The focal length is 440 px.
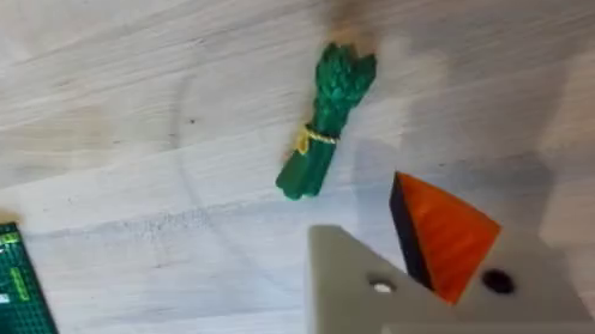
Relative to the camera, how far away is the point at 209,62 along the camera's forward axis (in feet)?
0.958

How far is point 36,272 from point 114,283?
0.274ft

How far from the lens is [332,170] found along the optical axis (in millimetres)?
288

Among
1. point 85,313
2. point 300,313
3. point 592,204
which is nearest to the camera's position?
point 592,204

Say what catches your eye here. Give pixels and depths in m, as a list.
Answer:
- vegetable (326, 120): 0.259 m

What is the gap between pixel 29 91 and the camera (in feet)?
1.111

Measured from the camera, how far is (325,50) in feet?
0.851

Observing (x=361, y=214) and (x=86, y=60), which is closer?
(x=361, y=214)

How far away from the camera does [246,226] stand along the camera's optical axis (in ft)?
1.040

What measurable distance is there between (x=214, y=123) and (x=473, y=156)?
0.169 meters

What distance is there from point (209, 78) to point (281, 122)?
0.190 feet

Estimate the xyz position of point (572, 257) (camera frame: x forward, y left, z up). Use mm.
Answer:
(263, -164, -54)

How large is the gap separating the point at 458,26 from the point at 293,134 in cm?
11.7

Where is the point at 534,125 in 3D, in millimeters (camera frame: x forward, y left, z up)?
(250, -134, 24)

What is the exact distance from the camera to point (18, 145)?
1.168 ft

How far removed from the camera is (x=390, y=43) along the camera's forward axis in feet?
0.849

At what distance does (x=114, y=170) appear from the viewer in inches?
13.22

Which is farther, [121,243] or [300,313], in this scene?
[121,243]
